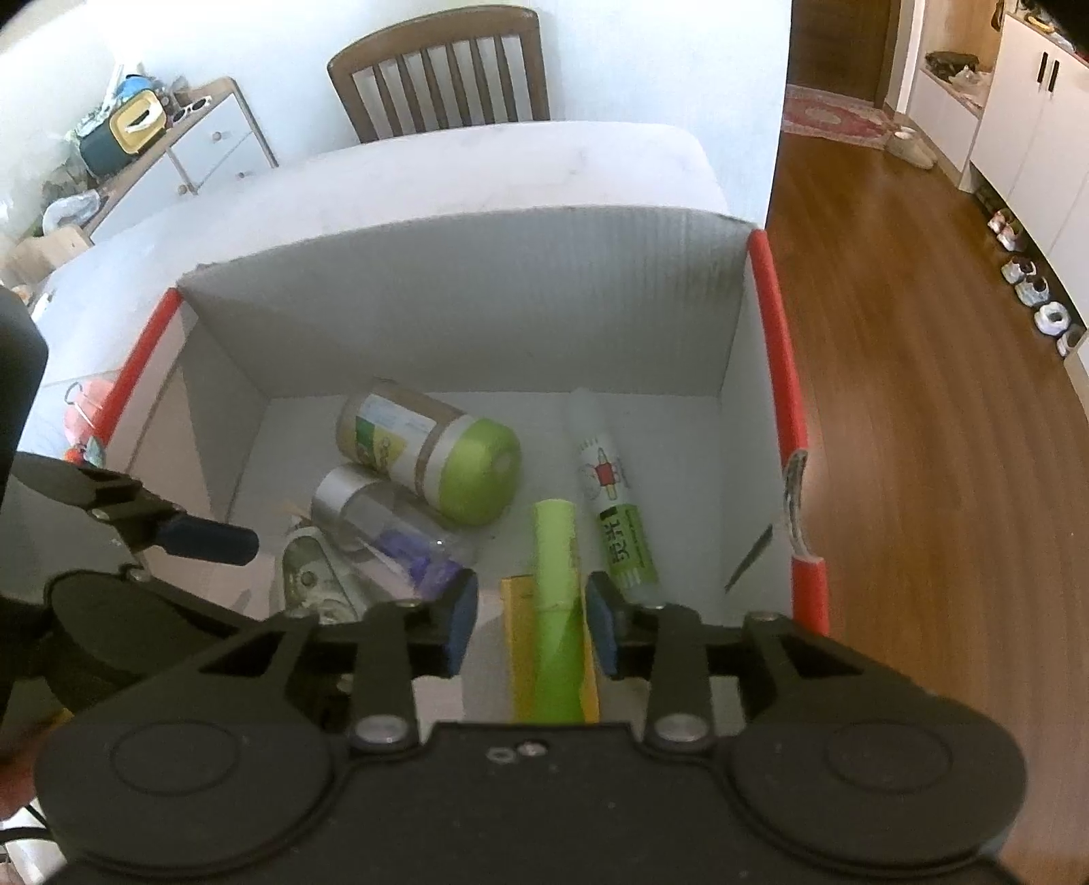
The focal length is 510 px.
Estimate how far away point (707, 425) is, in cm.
23.5
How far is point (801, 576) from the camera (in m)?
0.10
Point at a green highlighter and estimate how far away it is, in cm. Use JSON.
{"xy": [559, 600], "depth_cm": 13.7}
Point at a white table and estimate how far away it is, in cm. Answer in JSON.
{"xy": [477, 171], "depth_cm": 37.8}
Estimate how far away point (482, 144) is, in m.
0.40
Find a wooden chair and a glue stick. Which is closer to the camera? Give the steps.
Wooden chair: pixel (443, 82), depth ≈ 86.3 cm
Glue stick: pixel (613, 504), depth ≈ 20.8 cm
Depths: 20.8 < 86.3
Closer to the camera: glue stick
